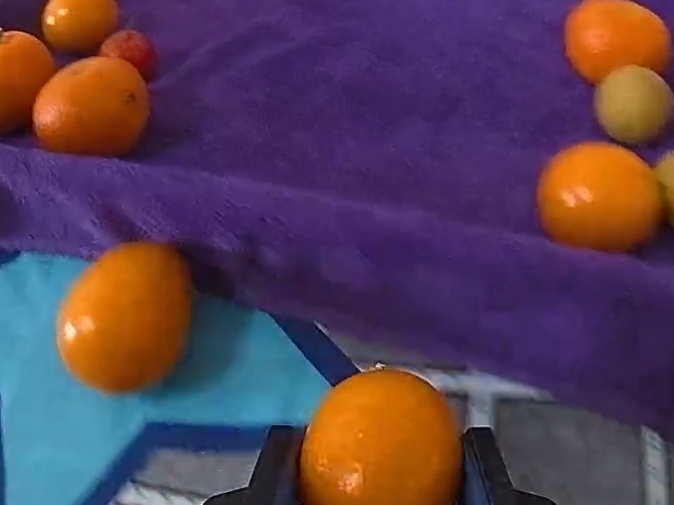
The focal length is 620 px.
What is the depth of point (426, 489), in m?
0.10
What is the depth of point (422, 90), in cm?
20.8
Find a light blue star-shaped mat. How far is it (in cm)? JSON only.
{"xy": [40, 406], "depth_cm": 14.4}
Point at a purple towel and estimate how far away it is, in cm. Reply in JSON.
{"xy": [368, 128], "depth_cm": 19.6}
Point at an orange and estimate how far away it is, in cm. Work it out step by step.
Pixel: (382, 461)
Edge pixels: (299, 462), (462, 462)
Size in the image = 462 - 299 = 163 px
Physical size ≈ 2.9 cm
Depth = focal length * physical size / size in the image = 620 * 2.9 / 163 = 11.0 cm
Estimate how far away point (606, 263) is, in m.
0.12
